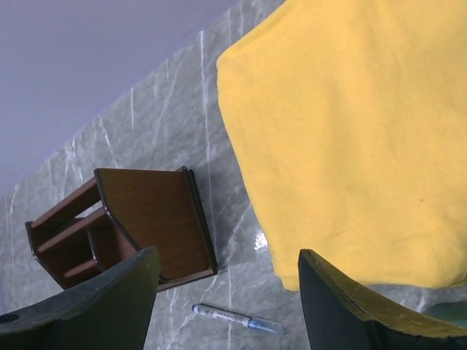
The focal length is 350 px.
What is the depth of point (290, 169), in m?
0.351
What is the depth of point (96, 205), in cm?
54.0
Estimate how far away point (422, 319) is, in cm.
7.5
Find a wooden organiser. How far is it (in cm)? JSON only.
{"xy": [150, 208], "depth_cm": 39.5}
